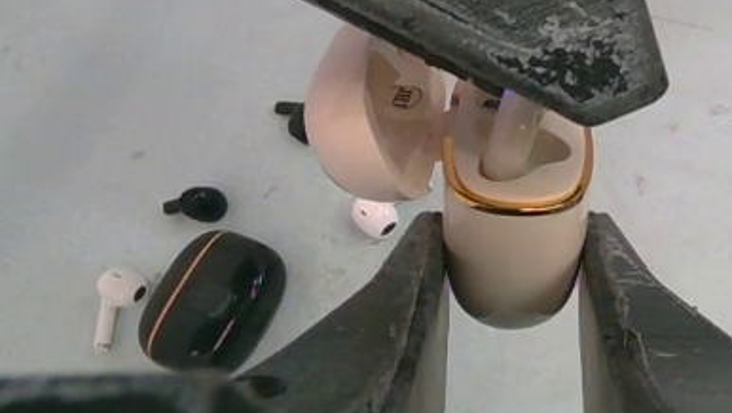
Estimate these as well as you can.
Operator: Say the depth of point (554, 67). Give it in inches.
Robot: 3.7
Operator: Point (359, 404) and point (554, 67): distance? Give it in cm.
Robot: 4.6
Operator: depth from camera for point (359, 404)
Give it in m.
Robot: 0.070
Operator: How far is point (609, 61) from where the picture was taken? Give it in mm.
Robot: 94
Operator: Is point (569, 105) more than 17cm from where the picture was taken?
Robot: No.
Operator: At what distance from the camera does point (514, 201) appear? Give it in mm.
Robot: 112
